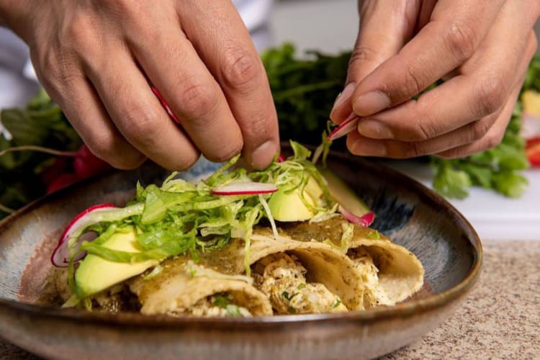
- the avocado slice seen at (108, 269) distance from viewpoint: 46.4 centimeters.
